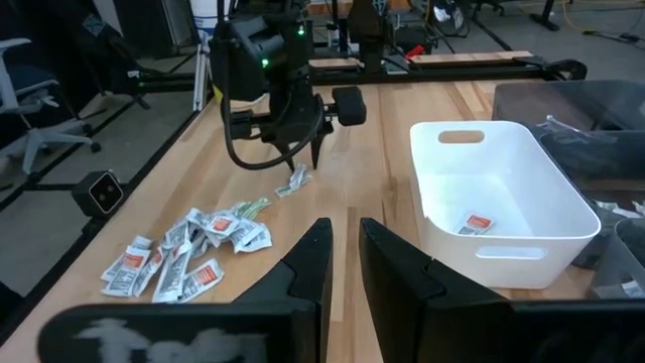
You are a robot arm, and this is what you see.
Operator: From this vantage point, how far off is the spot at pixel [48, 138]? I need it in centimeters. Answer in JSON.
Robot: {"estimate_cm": 220.6}
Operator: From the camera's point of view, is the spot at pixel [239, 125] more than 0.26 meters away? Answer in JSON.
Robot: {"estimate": true}
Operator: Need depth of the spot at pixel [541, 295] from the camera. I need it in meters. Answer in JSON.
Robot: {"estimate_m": 0.303}
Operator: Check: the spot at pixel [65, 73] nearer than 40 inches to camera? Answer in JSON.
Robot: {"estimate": false}
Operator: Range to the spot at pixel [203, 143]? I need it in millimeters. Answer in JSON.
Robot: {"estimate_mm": 579}
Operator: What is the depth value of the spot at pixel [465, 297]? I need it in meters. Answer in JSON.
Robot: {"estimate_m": 0.058}
